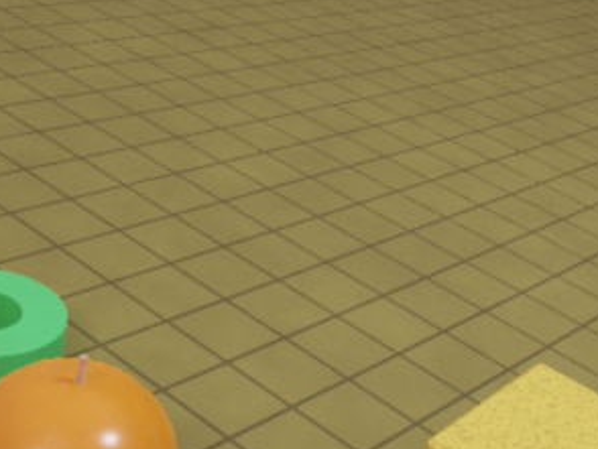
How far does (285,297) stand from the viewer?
589mm

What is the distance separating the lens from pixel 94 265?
1.896ft

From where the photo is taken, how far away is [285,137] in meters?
0.787

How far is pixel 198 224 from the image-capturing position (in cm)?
64.2

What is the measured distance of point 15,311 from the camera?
500mm

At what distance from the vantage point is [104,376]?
379 millimetres
